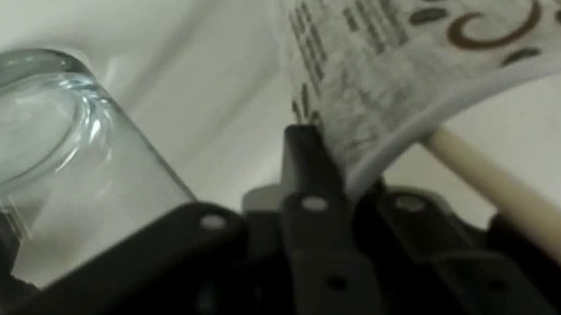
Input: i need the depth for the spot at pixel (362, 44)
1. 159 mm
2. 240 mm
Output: 1.
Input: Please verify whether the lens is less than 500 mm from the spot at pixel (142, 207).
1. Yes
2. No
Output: 1.
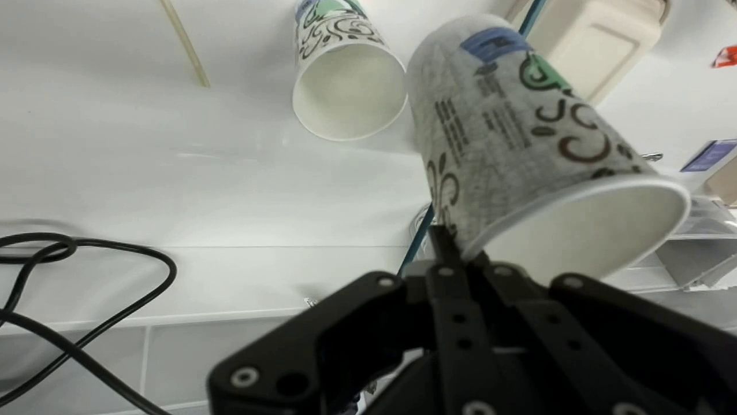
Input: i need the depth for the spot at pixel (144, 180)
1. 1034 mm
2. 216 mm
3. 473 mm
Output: 3.
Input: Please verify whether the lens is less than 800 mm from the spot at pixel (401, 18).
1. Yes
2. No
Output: 1.
